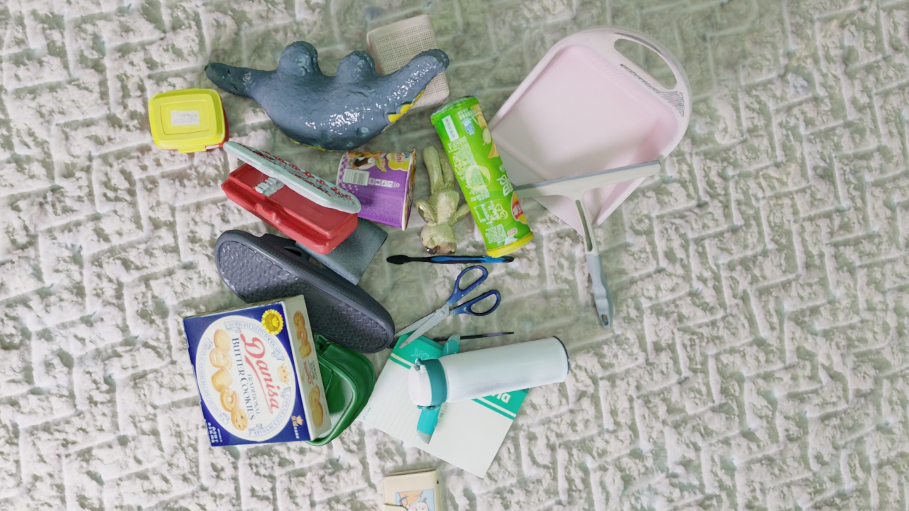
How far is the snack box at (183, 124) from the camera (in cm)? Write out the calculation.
Endpoints: (149, 120), (226, 120)
Physical span ~ 10.3 cm
Apparent span = 226 - 149 = 77 px
Focal length ~ 650 px
Distance from the camera = focal length * physical span / apparent span = 650 * 10.3 / 77 = 86.9 cm
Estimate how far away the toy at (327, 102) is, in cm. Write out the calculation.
Endpoints: (205, 70), (430, 82)
Physical span ~ 29.9 cm
Apparent span = sqrt((430 - 205)**2 + (82 - 70)**2) = 225 px
Distance from the camera = focal length * physical span / apparent span = 650 * 29.9 / 225 = 86.4 cm
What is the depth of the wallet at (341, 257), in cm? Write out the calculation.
Endpoints: (295, 244), (358, 283)
Physical span ~ 10.1 cm
Apparent span = sqrt((358 - 295)**2 + (283 - 244)**2) = 74 px
Distance from the camera = focal length * physical span / apparent span = 650 * 10.1 / 74 = 88.7 cm
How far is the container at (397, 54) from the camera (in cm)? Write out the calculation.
Endpoints: (394, 22), (421, 110)
Physical span ~ 12.8 cm
Apparent span = sqrt((421 - 394)**2 + (110 - 22)**2) = 92 px
Distance from the camera = focal length * physical span / apparent span = 650 * 12.8 / 92 = 90.4 cm
